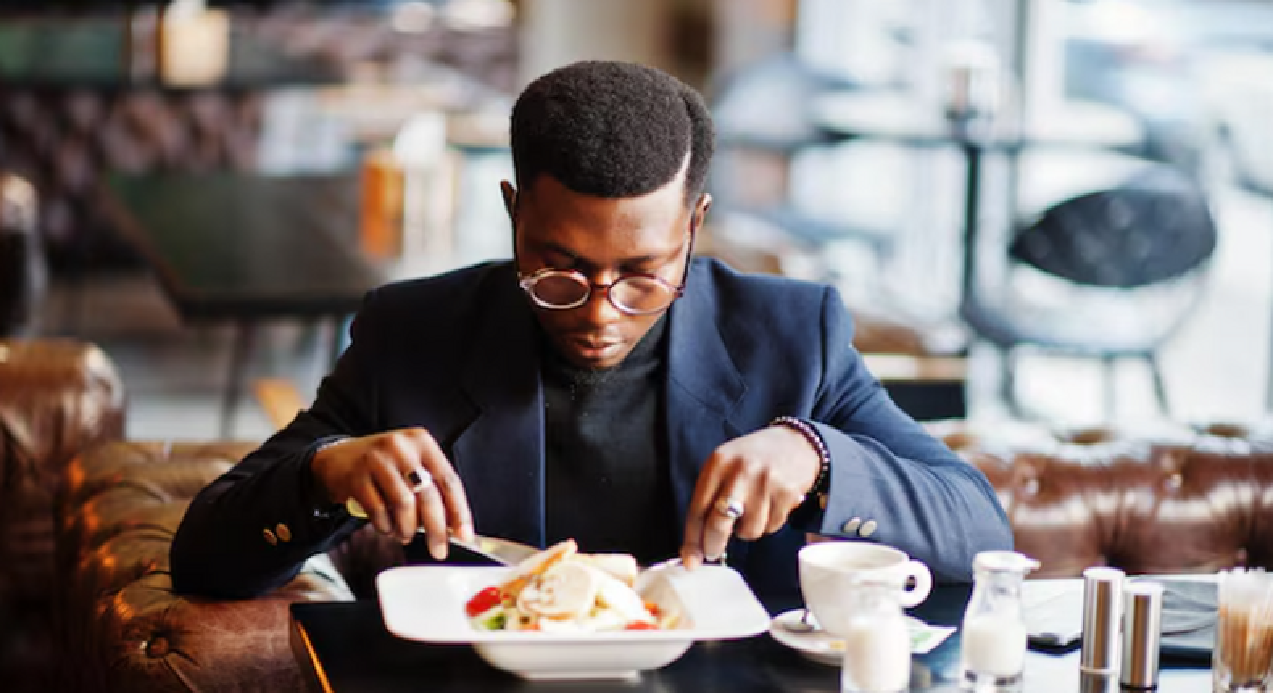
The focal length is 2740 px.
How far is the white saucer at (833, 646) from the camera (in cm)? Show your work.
Opposite edges: (769, 628), (946, 639)
True span: about 13.7 cm
Span in the image = sqrt((946 - 769)^2 + (639 - 628)^2) = 177 px
Depth = focal length * true span / span in the image = 2740 * 13.7 / 177 = 212.1 cm
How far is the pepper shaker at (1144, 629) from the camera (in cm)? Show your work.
Opposite edges: (1144, 581), (1138, 691)
True span: about 8.3 cm
Span in the image = sqrt((1144 - 1138)^2 + (691 - 581)^2) = 110 px
Depth = focal length * true span / span in the image = 2740 * 8.3 / 110 = 206.7 cm
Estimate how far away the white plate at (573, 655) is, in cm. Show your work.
Opposite edges: (382, 620), (769, 620)
True span: about 29.0 cm
Span in the image = 769 - 382 = 387 px
Depth = focal length * true span / span in the image = 2740 * 29.0 / 387 = 205.3 cm
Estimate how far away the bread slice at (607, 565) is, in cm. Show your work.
Opposite edges: (576, 554), (635, 585)
True span: about 5.1 cm
Span in the image = sqrt((635 - 576)^2 + (585 - 554)^2) = 67 px
Depth = focal length * true span / span in the image = 2740 * 5.1 / 67 = 208.6 cm
